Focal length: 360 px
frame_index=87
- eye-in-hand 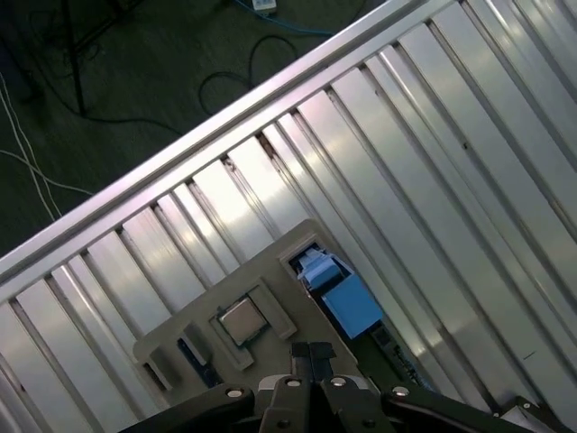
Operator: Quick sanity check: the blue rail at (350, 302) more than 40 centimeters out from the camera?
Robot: no
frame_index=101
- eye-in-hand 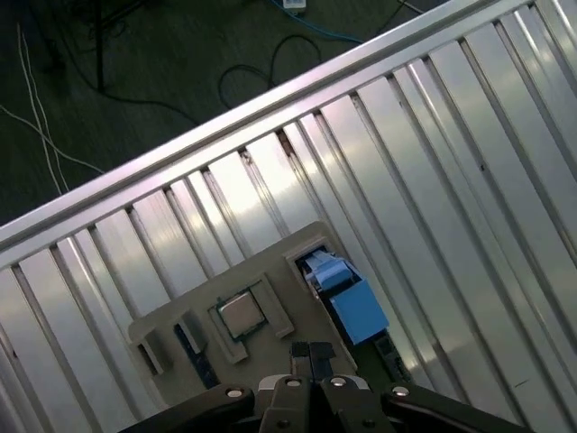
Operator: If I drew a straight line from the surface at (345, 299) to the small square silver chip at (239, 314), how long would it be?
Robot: 16.2 centimeters
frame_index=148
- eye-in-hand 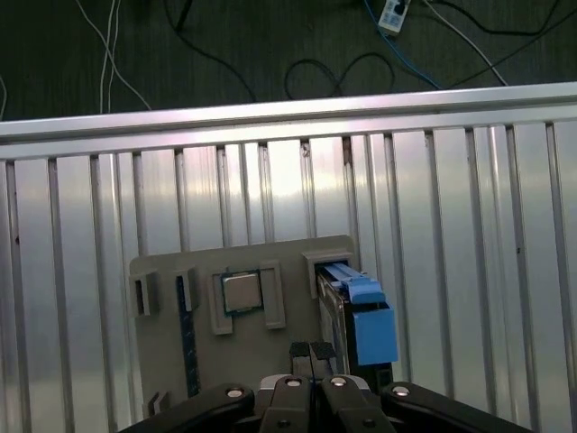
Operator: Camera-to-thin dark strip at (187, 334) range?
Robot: 30.8 centimeters
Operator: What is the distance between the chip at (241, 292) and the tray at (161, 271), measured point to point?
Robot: 7.6 centimeters
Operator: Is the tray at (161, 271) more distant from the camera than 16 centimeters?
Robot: yes
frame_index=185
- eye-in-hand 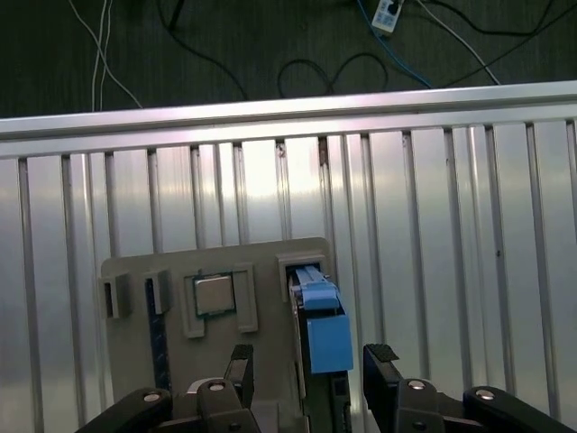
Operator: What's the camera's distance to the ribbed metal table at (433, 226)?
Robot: 33.6 centimeters
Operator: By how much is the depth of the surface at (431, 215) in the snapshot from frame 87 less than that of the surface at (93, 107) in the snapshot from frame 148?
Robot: 84.2 centimeters
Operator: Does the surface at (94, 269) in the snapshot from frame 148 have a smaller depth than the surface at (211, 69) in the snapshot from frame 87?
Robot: yes
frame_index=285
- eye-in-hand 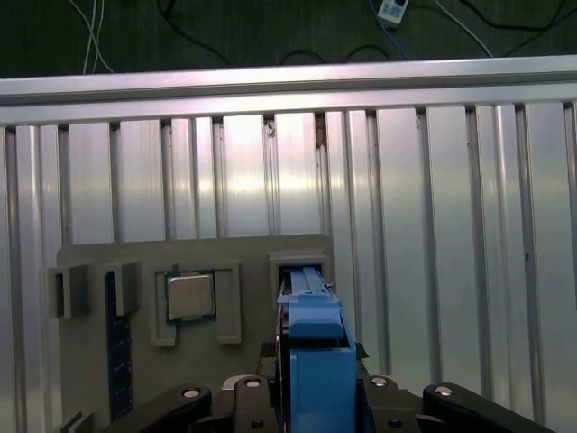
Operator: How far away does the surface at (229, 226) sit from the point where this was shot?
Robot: 27.6 centimeters
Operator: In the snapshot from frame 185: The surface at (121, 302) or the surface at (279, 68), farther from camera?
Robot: the surface at (279, 68)
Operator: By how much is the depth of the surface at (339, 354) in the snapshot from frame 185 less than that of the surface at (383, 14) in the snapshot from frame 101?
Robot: 103.7 centimeters
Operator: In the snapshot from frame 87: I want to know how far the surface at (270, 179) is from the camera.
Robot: 34.0 centimeters
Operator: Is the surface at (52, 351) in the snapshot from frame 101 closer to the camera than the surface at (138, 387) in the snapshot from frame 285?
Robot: no
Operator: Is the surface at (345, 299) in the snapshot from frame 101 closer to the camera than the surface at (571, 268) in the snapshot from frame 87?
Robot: yes
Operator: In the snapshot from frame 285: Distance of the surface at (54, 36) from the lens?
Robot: 112.6 centimeters
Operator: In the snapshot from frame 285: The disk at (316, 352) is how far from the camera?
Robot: 11.6 centimeters
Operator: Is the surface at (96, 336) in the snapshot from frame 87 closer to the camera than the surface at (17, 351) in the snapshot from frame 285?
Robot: no
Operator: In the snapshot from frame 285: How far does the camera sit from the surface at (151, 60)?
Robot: 112.3 centimeters
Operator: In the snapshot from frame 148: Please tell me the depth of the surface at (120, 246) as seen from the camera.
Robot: 33.6 centimeters
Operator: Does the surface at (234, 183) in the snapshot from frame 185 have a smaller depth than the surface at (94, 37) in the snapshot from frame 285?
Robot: yes
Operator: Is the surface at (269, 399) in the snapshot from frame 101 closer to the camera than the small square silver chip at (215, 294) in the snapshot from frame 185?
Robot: yes
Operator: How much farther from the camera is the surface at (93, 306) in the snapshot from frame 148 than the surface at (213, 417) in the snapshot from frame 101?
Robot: 23.5 centimeters
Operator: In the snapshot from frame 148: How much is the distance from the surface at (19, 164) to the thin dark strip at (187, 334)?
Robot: 22.7 centimeters
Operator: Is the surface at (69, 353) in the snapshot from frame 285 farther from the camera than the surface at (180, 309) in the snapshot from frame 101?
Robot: no
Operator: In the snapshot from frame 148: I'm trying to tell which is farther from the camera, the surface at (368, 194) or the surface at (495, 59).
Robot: the surface at (495, 59)
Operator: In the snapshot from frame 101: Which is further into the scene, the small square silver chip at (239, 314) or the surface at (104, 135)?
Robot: the surface at (104, 135)
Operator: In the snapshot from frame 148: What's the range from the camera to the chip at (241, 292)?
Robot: 31.7 centimeters
